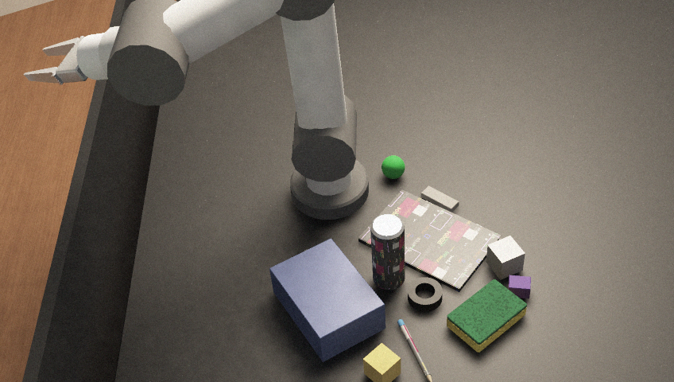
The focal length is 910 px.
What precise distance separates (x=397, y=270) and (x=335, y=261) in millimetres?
101

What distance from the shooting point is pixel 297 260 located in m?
1.478

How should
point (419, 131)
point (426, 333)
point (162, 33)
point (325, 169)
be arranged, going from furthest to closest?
point (419, 131), point (325, 169), point (426, 333), point (162, 33)

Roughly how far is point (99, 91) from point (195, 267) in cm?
37.6

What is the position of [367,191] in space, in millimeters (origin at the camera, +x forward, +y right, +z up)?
(1643, 55, -1)

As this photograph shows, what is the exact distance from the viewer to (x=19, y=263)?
263.4 centimetres

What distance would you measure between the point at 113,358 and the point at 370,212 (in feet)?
1.717

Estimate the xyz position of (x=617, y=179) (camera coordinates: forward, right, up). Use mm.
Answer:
(1650, 507, 21)

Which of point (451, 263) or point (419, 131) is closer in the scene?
point (451, 263)

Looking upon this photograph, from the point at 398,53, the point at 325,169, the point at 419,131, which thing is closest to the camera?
the point at 325,169

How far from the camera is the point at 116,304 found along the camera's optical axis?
1656mm

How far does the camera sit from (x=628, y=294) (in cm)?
147.0

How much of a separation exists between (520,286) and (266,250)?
1.426 ft

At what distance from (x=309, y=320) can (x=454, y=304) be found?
246 millimetres

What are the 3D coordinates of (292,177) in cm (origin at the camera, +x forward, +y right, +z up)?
(165.4, -8.0, 2.5)

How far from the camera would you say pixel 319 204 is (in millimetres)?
1602

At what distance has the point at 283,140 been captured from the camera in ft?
5.829

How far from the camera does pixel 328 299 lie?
141.9cm

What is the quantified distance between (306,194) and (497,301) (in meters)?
0.393

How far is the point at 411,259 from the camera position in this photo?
153.7 cm

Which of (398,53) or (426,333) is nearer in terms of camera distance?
(426,333)

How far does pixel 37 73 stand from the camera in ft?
4.679
